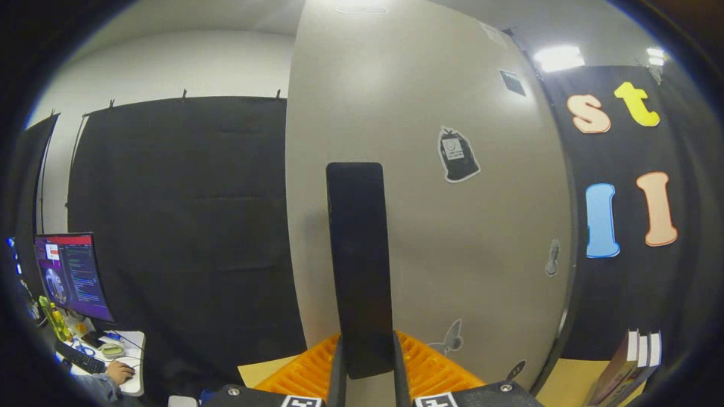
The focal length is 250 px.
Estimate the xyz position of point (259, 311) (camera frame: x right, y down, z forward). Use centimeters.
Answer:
(-28.8, 33.0, 57.8)

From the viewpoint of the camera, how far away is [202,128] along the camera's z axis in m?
0.568

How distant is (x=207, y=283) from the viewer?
0.527 meters

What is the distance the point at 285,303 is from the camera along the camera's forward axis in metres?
0.618

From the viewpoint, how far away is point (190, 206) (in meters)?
0.535

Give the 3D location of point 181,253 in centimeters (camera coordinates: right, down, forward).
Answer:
(-46.9, 13.3, 50.6)

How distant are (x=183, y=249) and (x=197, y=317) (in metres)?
0.214

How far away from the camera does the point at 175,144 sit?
0.522 metres

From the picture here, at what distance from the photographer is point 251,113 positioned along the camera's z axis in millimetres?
648

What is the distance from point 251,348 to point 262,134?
27.82 inches

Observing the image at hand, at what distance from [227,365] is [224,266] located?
0.348 metres

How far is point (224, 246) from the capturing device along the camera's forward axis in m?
0.567

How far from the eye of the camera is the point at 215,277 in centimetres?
54.2

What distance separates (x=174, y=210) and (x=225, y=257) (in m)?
0.203
